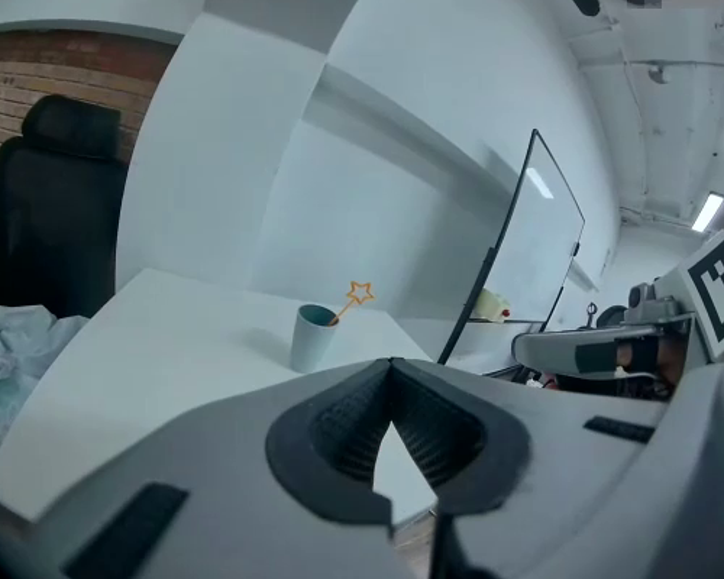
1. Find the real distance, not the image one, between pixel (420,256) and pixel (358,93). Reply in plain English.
Straight line: 75.0 centimeters.
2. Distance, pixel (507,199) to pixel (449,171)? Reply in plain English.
Approximately 42.2 centimeters.
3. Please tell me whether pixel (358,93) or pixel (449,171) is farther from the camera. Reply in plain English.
Pixel (449,171) is the farther one.
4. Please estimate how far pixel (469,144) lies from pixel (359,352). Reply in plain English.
Roughly 87.3 centimeters in a straight line.
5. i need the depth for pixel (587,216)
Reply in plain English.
Depth: 148.5 centimeters.
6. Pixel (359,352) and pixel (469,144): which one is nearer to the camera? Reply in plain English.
Pixel (359,352) is closest.
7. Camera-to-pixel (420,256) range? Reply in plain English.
About 102.3 centimeters.
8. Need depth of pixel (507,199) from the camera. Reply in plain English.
Its depth is about 99.3 centimeters.
